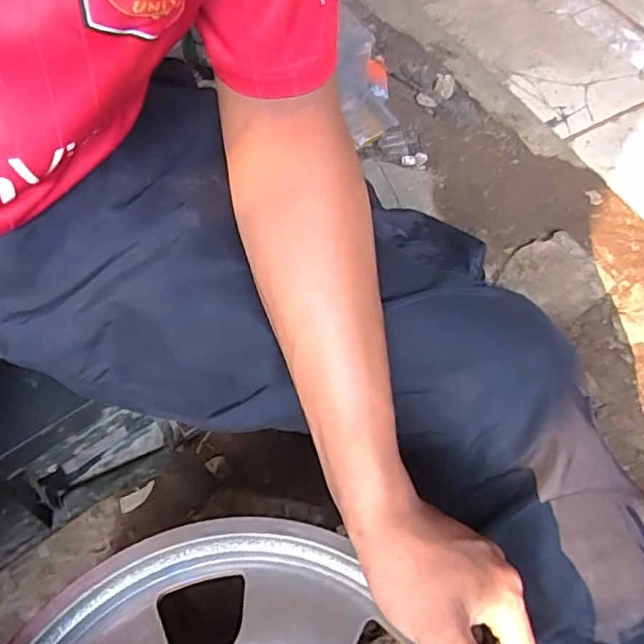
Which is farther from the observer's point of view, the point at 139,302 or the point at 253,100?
the point at 139,302

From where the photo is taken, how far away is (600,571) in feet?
1.50

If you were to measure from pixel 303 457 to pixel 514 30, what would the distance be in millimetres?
899

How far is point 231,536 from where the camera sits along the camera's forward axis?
37.3 cm

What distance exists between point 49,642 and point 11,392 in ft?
0.55

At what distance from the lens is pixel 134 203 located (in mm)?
382

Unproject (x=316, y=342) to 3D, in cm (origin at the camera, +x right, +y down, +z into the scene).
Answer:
(-0.3, 1.1, 35.0)

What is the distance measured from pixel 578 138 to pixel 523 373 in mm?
729

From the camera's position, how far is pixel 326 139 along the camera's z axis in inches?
13.56

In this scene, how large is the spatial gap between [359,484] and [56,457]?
28.2 centimetres

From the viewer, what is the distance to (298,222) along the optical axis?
1.138 ft

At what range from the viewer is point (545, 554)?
1.508 feet

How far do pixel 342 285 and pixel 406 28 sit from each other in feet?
2.92

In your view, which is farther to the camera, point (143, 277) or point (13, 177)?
point (143, 277)

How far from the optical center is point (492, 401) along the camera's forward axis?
400mm

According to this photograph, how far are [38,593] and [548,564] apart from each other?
473 mm

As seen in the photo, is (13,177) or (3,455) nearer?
(13,177)

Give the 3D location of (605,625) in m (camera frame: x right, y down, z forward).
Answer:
(0.207, 0.218, 0.464)

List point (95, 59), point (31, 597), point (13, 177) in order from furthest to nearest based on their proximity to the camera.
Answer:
point (31, 597), point (13, 177), point (95, 59)

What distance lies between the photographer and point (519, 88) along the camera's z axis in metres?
0.99

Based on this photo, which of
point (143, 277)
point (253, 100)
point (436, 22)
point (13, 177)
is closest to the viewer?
point (13, 177)

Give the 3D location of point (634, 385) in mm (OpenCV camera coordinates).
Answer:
(393, 76, 756)

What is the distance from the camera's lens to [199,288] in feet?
1.26
